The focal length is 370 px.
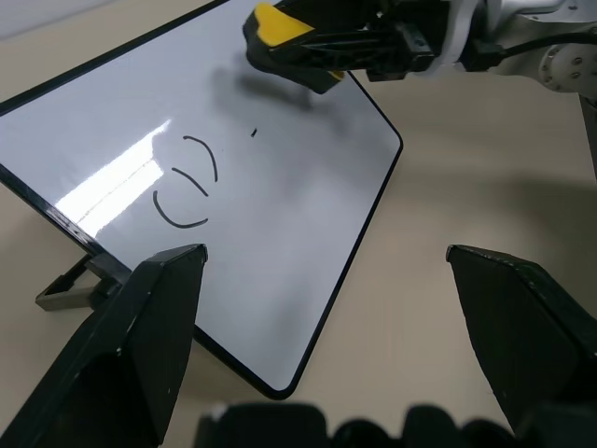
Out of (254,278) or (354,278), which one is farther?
(354,278)

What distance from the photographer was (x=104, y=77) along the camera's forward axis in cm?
19.0

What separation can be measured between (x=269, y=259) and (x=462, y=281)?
0.138 metres

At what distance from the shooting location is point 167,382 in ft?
0.241

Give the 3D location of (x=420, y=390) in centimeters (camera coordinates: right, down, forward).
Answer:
(6.9, 9.4, 21.1)

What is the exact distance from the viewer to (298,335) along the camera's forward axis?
0.218m

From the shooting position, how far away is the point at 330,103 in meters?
0.309

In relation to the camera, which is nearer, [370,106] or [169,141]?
[169,141]

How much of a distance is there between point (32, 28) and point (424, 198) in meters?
0.527

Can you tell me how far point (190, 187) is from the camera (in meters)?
0.205

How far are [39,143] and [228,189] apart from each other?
94mm

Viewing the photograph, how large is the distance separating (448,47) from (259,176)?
5.49 inches

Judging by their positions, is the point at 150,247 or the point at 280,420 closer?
the point at 280,420

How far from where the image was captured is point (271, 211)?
0.236 meters

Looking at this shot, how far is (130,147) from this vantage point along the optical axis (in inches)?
7.43

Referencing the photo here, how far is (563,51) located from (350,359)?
249mm

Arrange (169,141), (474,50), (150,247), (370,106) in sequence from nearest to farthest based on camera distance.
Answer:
(150,247)
(169,141)
(474,50)
(370,106)

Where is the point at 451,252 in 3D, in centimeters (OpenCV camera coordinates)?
(4.4, 0.8, 10.7)

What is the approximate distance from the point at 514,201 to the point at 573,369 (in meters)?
0.299

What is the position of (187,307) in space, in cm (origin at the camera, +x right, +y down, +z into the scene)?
(-2.7, 1.9, 8.8)

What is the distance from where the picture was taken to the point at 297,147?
10.55 inches

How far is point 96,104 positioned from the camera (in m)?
0.183

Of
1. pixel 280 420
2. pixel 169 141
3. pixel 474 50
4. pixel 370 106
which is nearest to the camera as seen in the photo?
pixel 280 420
